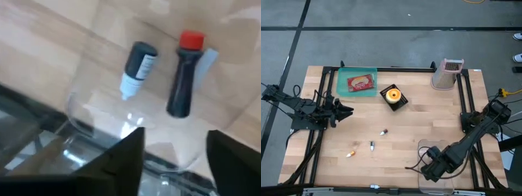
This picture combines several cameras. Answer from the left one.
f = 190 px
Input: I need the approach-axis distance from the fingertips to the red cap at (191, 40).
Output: approx. 0.038 meters
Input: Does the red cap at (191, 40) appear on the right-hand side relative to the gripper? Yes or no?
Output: yes
